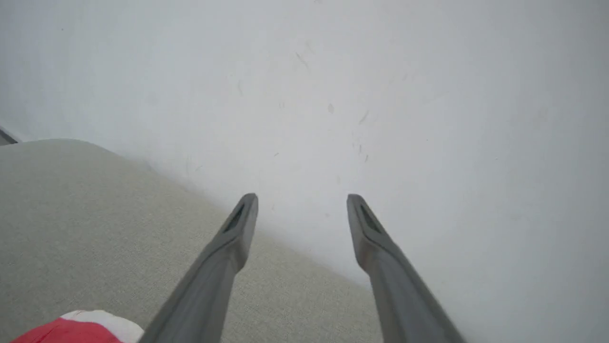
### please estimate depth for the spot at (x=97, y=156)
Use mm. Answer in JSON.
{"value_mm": 488}

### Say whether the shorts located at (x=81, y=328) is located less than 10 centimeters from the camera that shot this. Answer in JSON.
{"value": false}

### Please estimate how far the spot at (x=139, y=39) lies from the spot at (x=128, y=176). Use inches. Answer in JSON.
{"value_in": 13.4}

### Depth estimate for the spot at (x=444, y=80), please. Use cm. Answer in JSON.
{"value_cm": 34.7}

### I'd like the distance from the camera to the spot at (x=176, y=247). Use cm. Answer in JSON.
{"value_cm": 34.6}

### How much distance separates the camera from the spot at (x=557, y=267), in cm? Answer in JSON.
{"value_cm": 36.5}

